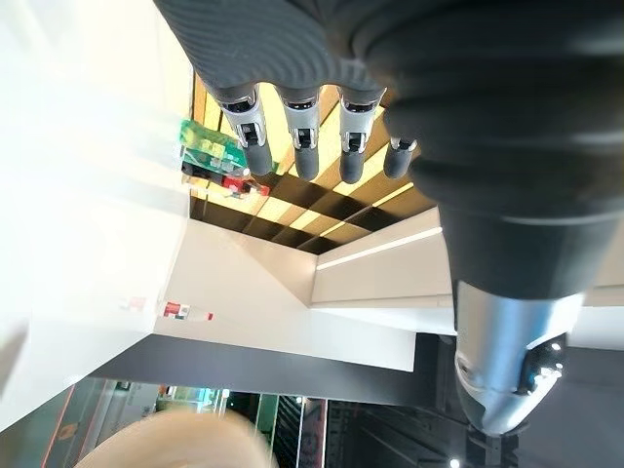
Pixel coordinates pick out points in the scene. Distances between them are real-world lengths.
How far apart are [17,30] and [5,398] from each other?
0.236 m

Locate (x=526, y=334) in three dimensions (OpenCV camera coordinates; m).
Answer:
(0.059, 0.024, 0.087)

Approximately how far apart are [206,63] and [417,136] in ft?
0.191

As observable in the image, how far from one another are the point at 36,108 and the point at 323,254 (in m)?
1.327

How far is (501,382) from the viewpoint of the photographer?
11.1 cm

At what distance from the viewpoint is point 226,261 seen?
1.312 metres

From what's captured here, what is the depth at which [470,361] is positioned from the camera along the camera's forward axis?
0.110 metres

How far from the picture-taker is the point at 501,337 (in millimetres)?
92

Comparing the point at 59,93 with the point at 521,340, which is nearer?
the point at 521,340

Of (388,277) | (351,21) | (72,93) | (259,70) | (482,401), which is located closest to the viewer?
(351,21)

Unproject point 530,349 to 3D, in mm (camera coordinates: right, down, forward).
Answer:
(64, 30, 93)

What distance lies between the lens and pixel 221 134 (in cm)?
61.7

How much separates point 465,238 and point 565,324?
0.041 meters

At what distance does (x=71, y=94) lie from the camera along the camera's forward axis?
172 mm

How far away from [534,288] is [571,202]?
0.024m

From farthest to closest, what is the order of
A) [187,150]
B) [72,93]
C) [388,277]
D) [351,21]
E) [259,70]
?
[388,277] > [187,150] > [72,93] > [259,70] > [351,21]

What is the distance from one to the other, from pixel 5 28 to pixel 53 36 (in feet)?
0.104

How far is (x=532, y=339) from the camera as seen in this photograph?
0.088 metres

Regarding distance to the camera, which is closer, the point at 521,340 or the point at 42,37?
the point at 521,340

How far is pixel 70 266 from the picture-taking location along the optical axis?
251mm

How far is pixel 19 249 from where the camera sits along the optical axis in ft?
0.568

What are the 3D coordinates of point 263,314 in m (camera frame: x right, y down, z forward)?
(-0.236, 0.282, 1.320)

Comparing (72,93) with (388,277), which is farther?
(388,277)
